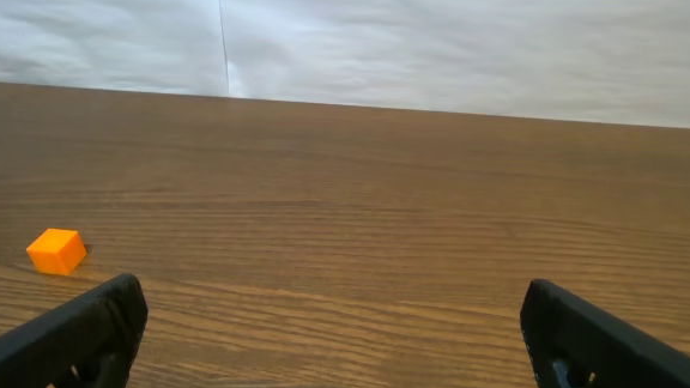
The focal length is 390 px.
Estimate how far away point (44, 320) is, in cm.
7.3
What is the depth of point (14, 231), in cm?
36.5
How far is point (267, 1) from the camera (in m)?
0.564
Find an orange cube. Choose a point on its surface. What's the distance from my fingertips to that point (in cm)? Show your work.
Where the fingertips would meet: pixel (332, 299), depth ≈ 9.9 cm
Orange cube: pixel (58, 248), depth ≈ 31.1 cm
Ahead = object depth − fingertip depth = 31.1 − 9.9 = 21.2 cm
Right of the fingertips ≈ -21.9 cm
Down from the fingertips ≈ 2.5 cm
Distance = √(ahead² + right² + down²) = √(21.2² + (-21.9)² + 2.5²) = 30.6 cm
